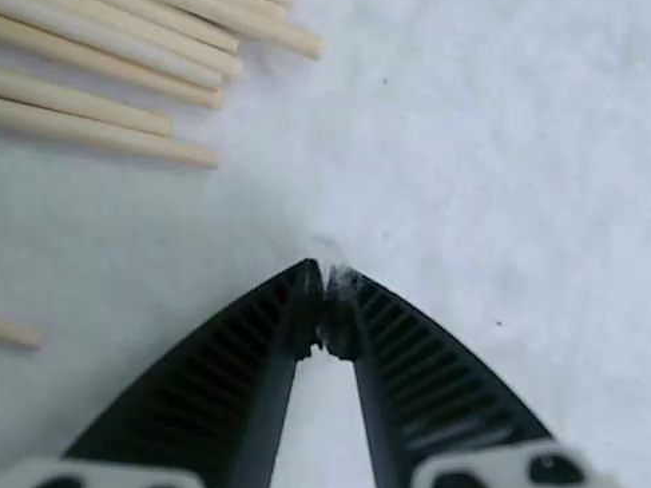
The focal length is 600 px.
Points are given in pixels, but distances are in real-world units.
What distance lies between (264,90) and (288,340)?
6.2cm

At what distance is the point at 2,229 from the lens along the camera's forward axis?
0.136 m

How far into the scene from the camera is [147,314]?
14.0 centimetres

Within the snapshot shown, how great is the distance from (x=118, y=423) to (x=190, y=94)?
7.5cm

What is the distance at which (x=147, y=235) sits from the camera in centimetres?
14.0

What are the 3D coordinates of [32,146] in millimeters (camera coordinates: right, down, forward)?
(-64, -22, 137)

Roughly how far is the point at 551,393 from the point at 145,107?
0.120 metres

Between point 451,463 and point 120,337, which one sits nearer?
point 451,463

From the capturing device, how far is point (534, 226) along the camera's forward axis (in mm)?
151

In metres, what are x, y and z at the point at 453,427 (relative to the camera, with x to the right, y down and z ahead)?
(0.019, 0.027, 0.088)

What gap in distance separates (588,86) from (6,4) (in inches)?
5.48

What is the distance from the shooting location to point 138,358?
0.140m

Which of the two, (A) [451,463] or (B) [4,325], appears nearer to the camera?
(A) [451,463]

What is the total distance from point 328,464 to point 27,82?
0.355ft

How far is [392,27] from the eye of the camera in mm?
147

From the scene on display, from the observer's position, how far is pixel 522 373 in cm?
15.0

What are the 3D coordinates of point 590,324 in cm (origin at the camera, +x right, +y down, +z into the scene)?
(6.8, 2.1, 15.3)

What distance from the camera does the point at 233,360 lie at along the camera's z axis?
0.342 ft

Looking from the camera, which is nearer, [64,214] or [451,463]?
[451,463]

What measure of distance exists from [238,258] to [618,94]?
10.8 centimetres

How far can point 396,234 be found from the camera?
0.147m
